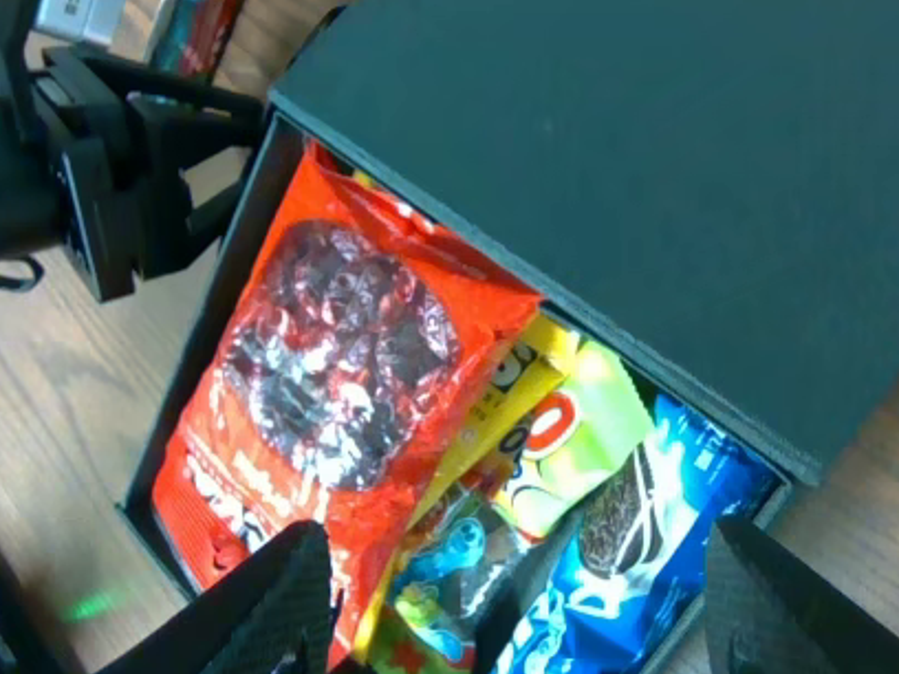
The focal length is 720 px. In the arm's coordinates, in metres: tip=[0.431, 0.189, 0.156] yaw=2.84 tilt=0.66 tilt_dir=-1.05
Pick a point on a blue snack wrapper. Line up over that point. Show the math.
Blue snack wrapper: at (629, 575)
Spot straight below the gripper: (725, 435)
Error right in the picture ≈ -0.029 m
Error up in the picture ≈ -0.046 m
Picture right, in the arm's axes = (cos(yaw), sin(yaw)) = (cos(2.84), sin(2.84)) = (-0.955, 0.297)
Picture up, in the arm's axes = (-sin(yaw), cos(yaw)) = (-0.297, -0.955)
Move = error right · picture right + error up · picture up = -0.029 · (-0.955, 0.297) + (-0.046) · (-0.297, -0.955) = (0.041, 0.035) m
Goal = tip + move = (0.431, 0.189) + (0.041, 0.035) = (0.472, 0.224) m
Length of the move = √(0.041² + 0.035²) = 0.054 m
Lined up before the move (within 0.02 m)? 0.054 ≥ 0.02, so no
